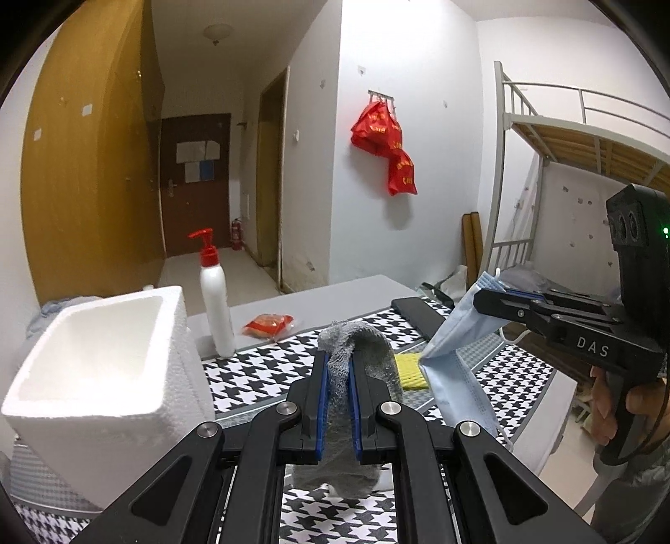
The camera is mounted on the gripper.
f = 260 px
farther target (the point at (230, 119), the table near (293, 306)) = The point at (230, 119)
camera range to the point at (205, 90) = 2.48 metres
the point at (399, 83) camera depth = 1.25 metres
